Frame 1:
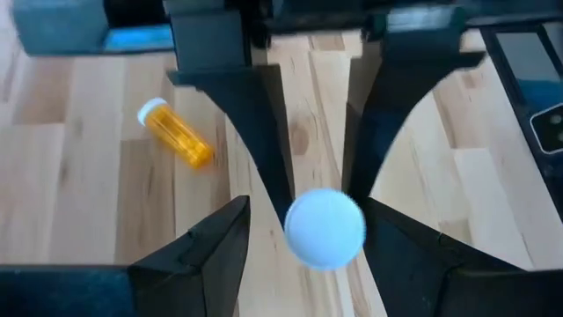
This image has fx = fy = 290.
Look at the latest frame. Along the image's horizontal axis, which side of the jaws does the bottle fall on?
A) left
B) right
A
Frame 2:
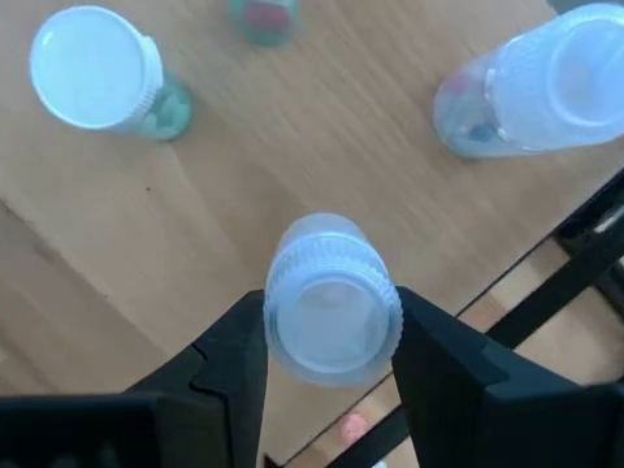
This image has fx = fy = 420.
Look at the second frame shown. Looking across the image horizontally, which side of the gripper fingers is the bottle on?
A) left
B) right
B
